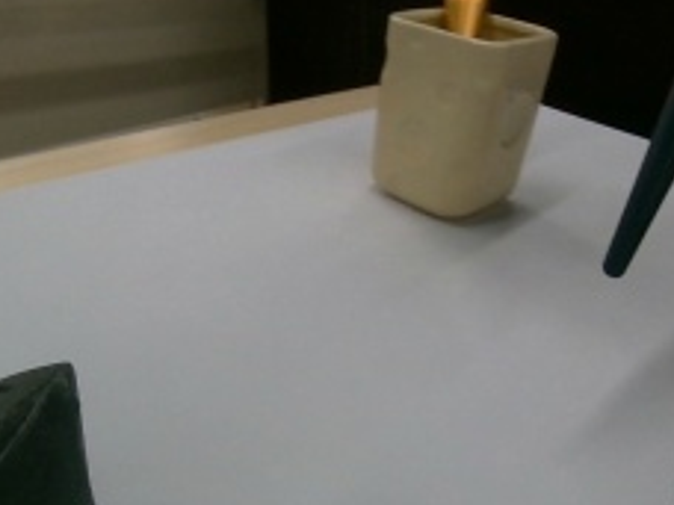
If a spotlight crossed the photo starting at the left edge, would it light the cup after or before lighting the centre?
after

Seen through the back of a slide of this image, which side holds the cup, left or right?
left

